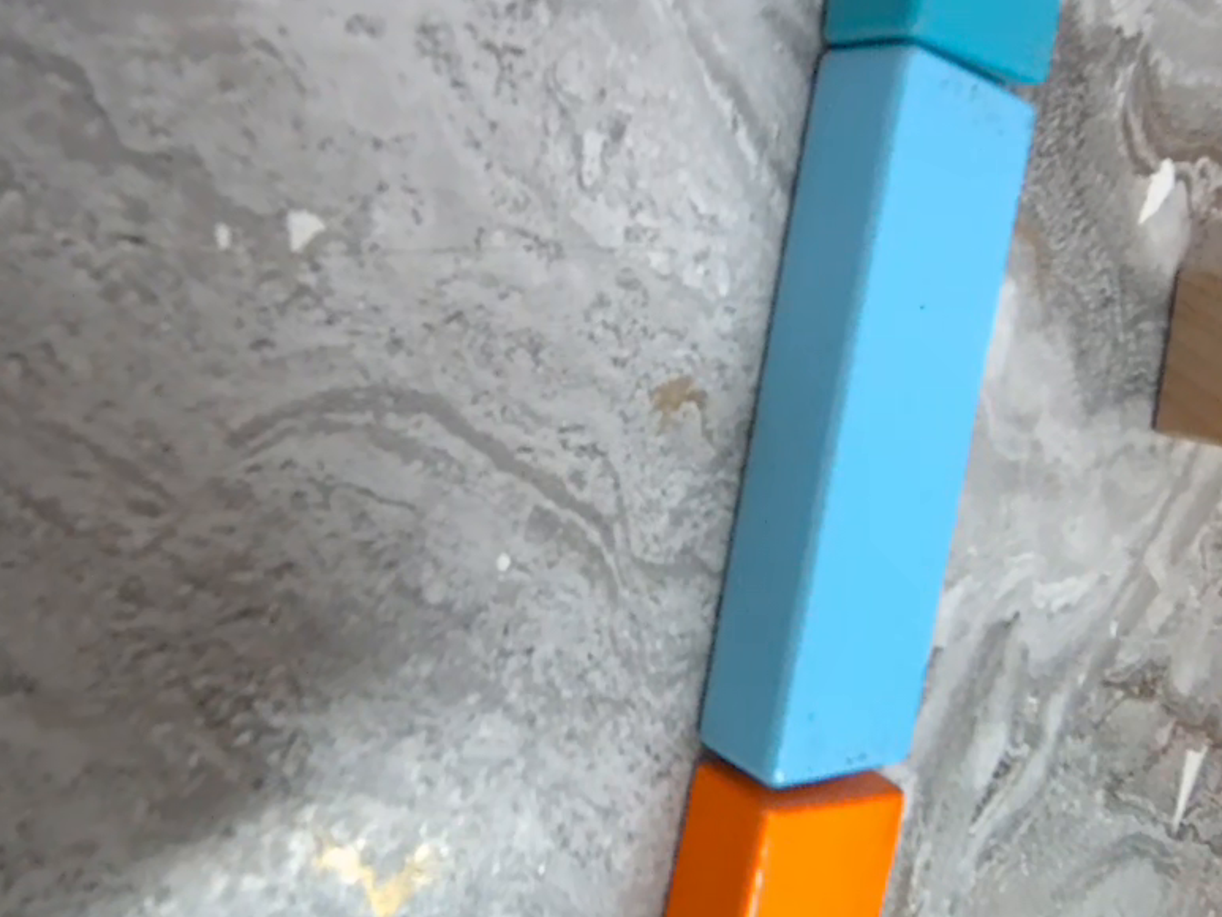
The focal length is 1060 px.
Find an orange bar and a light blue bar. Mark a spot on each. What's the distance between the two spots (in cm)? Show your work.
Orange bar: at (780, 879), depth ≈ 13.9 cm
Light blue bar: at (917, 135), depth ≈ 13.0 cm
Gap across the image ≈ 9.0 cm
Depth gap = 13.9 − 13.0 = 0.9 cm
Total distance = √(gap across the image² + depth gap²) = √(9.0² + 0.9²) = 9.0 cm
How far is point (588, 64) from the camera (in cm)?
11.7
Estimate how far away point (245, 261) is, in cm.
9.9
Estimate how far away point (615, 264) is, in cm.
12.4
